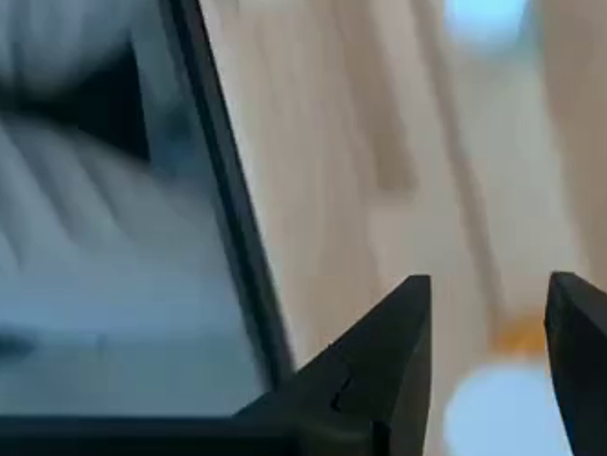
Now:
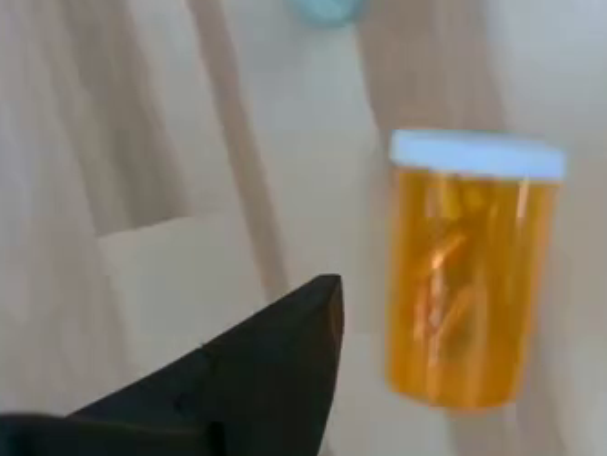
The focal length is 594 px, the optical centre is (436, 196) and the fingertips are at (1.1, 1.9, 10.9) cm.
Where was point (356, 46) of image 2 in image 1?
[539, 87]
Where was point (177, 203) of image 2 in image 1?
[411, 180]
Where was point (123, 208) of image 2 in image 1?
[375, 179]
